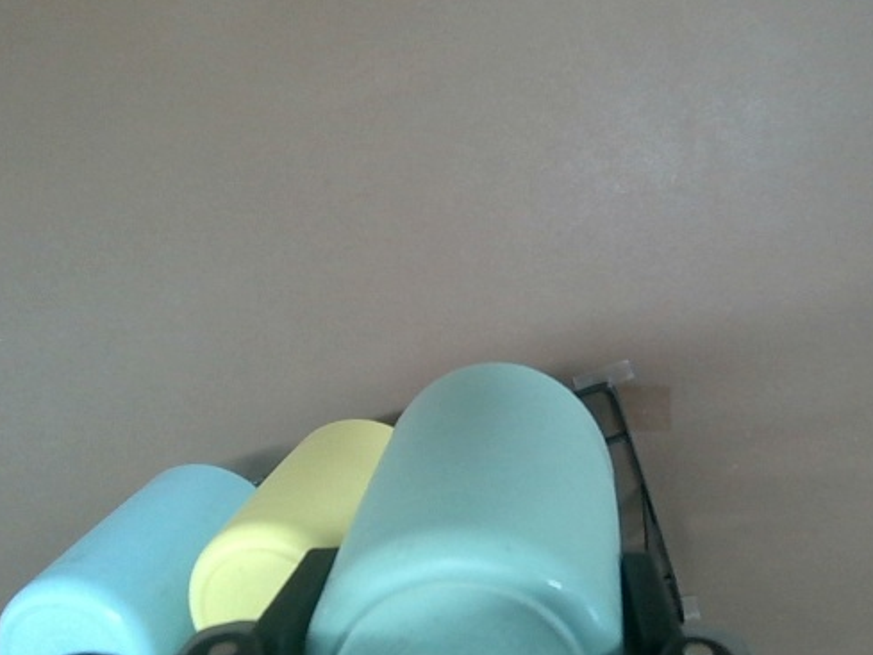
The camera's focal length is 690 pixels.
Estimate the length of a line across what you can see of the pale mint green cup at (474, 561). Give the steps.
Actual span ≈ 5.4 cm
Edge pixels: (336, 561), (618, 561)
Apparent span = 618 - 336 = 282 px
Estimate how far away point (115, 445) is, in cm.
39.8
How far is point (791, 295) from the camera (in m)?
0.342
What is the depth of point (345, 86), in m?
0.357
